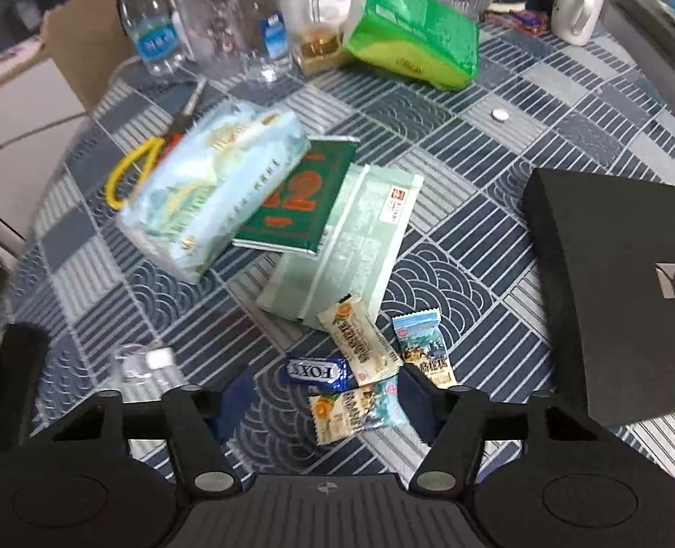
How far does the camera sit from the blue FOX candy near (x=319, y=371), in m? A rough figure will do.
About 0.24 m

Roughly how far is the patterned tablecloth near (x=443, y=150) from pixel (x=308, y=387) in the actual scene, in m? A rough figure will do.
About 0.24 m

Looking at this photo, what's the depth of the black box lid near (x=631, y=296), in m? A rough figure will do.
About 0.21 m

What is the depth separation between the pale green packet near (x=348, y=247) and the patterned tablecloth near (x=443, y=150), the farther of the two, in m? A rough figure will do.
About 0.05 m

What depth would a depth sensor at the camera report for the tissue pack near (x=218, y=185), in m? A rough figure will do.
About 0.26 m

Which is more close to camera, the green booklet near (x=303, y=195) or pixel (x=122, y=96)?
The green booklet near (x=303, y=195)

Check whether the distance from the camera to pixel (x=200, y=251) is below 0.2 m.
No

